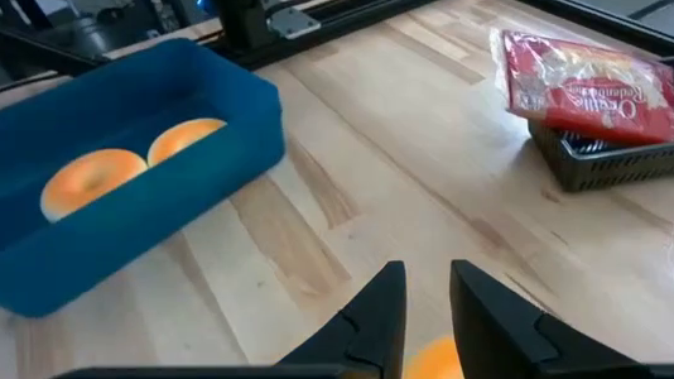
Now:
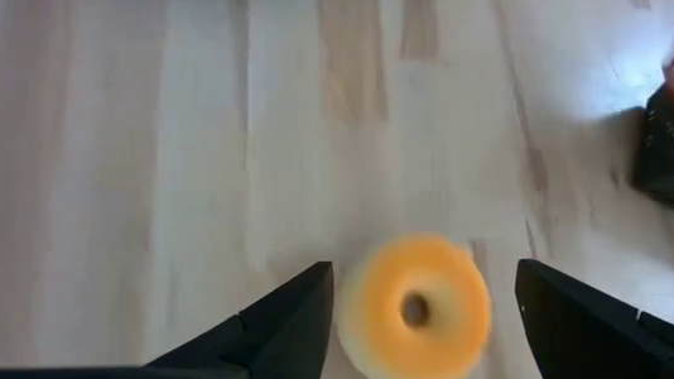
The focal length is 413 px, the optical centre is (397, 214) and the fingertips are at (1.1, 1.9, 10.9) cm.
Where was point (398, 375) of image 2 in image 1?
out of view
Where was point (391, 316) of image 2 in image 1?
out of view
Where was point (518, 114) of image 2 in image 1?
[443, 205]
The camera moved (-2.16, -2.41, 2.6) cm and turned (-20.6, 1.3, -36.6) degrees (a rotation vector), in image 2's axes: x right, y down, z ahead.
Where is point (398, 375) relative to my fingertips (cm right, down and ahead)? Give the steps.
Match in image 1: out of view, so can't triangulate
Depth ≈ 19.7 cm
Right of the camera = (x − centre x) × depth / focal length = (398 − 397) × 19.7 / 413 = 0.0 cm
Down from the camera = (y − centre y) × depth / focal length = (375 − 214) × 19.7 / 413 = 7.7 cm
Offset = (right, down, depth) − fingertips = (0.0, 7.7, 19.7) − (1.1, 1.9, 10.9) = (-1.1, 5.8, 8.8) cm
If I closed now, would that point be between the fingertips? no
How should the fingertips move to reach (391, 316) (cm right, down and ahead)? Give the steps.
Match in image 1: out of view, so can't triangulate
Depth ≈ 20.5 cm
Right of the camera = (x − centre x) × depth / focal length = (391 − 397) × 20.5 / 413 = -0.3 cm
Down from the camera = (y − centre y) × depth / focal length = (316 − 214) × 20.5 / 413 = 5.1 cm
Offset = (right, down, depth) − fingertips = (-0.3, 5.1, 20.5) − (1.1, 1.9, 10.9) = (-1.4, 3.2, 9.6) cm
If I closed now, would that point be between the fingertips? no
